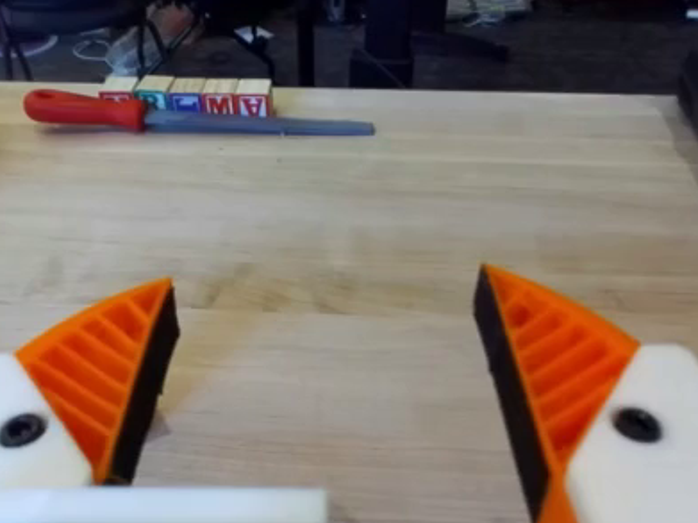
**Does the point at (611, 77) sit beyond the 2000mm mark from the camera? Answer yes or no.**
yes

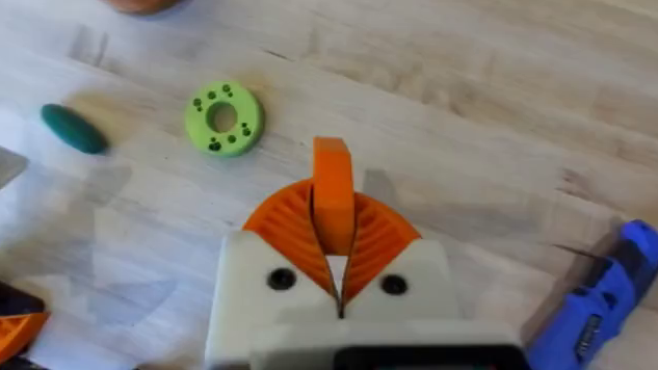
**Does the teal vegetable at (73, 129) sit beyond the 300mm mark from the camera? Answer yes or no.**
yes

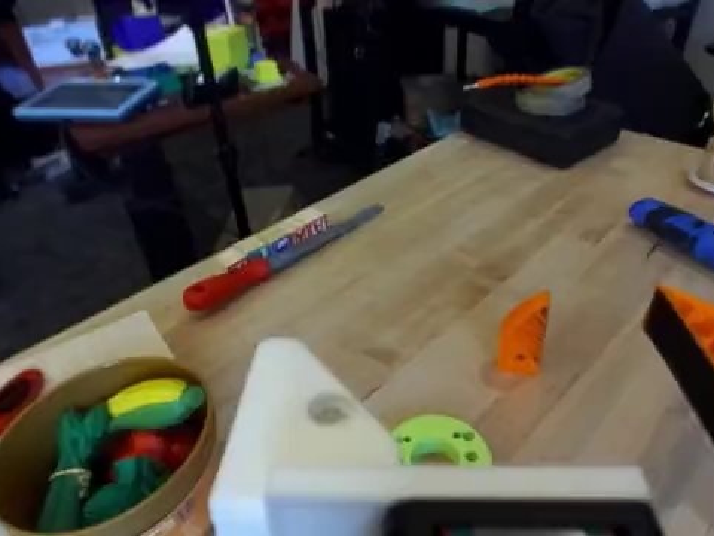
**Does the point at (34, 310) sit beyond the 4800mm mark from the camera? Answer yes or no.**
no

